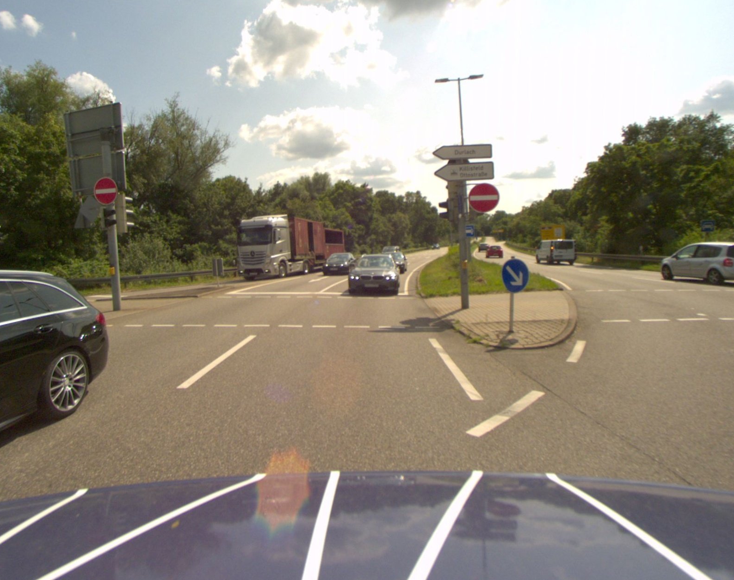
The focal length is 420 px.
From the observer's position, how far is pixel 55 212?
923 inches

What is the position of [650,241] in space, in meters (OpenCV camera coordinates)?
(20.67, -3.71, 32.70)

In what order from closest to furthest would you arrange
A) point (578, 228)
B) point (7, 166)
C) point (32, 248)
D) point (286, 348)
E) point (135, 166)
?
1. point (286, 348)
2. point (7, 166)
3. point (32, 248)
4. point (135, 166)
5. point (578, 228)

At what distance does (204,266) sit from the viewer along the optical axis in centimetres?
3066

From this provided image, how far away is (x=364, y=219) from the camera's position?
7684cm

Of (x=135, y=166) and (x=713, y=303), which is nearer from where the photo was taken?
(x=713, y=303)

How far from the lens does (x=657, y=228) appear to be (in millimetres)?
31511

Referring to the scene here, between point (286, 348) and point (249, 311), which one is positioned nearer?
point (286, 348)

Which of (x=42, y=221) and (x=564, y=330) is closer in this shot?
(x=564, y=330)

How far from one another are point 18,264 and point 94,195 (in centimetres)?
1735

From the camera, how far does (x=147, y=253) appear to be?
2968 cm

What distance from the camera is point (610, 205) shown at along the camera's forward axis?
33307 mm

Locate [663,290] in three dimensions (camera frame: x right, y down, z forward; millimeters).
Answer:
(10064, -49, 15352)

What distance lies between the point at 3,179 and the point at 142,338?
2213 centimetres

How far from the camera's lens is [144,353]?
7.01 metres

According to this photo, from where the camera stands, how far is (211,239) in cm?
3860

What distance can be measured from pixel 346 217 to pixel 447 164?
5893 centimetres

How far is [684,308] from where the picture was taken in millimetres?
11085

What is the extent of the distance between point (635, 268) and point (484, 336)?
24.4m

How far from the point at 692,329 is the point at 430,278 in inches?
546

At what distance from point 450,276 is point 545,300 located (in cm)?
856

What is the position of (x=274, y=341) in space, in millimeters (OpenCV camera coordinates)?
(-1799, 952, 7893)

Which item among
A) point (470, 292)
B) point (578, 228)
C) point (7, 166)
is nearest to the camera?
point (470, 292)
